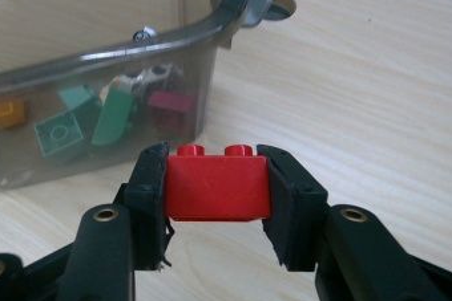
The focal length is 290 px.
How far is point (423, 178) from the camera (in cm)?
21.5
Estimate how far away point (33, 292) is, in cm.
6.0
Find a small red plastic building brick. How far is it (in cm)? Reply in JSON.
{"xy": [217, 184], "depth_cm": 8.7}
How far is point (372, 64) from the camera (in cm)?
26.4
